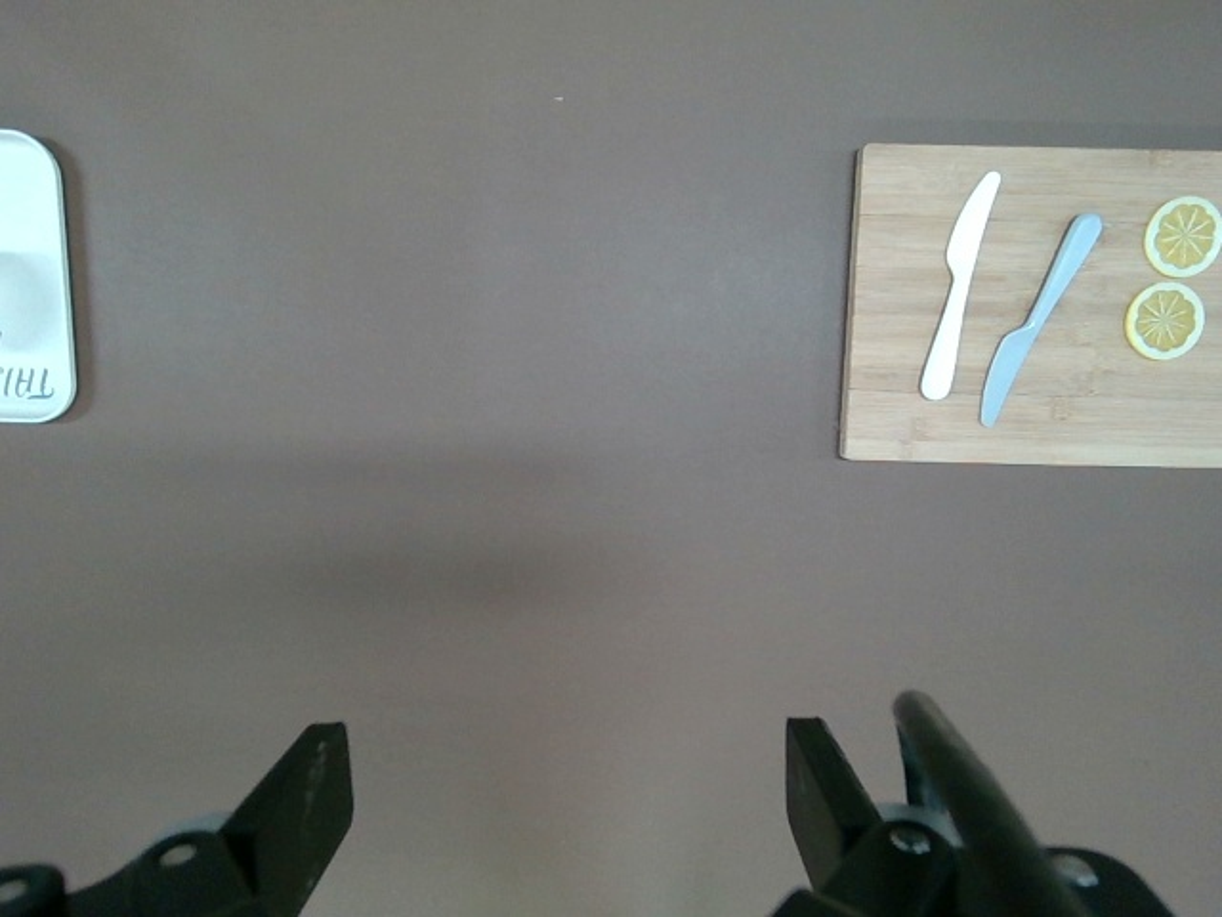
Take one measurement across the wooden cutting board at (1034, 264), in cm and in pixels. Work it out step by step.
Real span ≈ 23.6 cm
Opposite edges: (1030, 463), (1037, 150)
Apparent span = √((1037 - 1030)² + (463 - 150)²) = 313 px
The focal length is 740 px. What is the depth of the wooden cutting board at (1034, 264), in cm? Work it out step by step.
Distance from the camera = focal length · real span / apparent span = 740 · 23.6 / 313 = 55.8 cm
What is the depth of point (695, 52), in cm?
55.0
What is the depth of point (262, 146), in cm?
56.0
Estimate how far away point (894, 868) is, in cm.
9.8
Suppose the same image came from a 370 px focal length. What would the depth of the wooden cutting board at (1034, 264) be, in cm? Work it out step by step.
Distance from the camera = focal length · real span / apparent span = 370 · 23.6 / 313 = 27.9 cm
